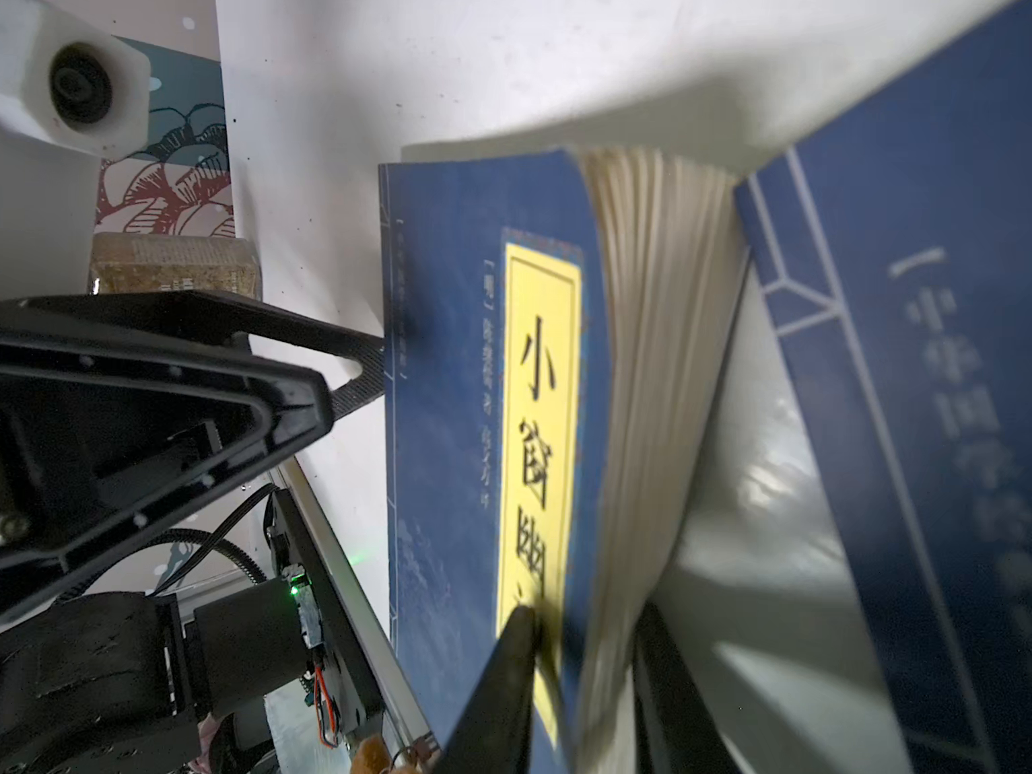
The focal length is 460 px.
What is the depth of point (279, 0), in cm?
22.4
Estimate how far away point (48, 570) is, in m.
0.105
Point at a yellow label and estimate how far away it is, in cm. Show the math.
Location: (542, 280)
Edge pixels: (536, 609), (543, 253)
Size in pixels = √((543 − 536)² + (609 − 253)²) = 356 px
Actual size ≈ 6.8 cm
Distance from the camera = focal length × actual size / size in pixels = 460 × 6.8 / 356 = 8.8 cm
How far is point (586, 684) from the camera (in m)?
0.084
